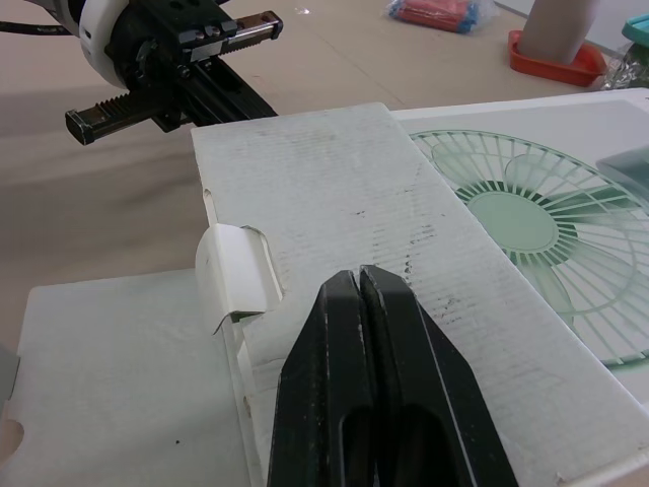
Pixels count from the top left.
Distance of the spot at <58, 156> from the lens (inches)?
approximately 10.1 inches

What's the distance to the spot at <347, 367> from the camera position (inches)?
approximately 2.4 inches

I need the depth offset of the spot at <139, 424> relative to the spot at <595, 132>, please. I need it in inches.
approximately -1.1 inches

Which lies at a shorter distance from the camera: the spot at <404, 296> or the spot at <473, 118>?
the spot at <404, 296>

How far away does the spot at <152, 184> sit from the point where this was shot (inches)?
approximately 9.7 inches

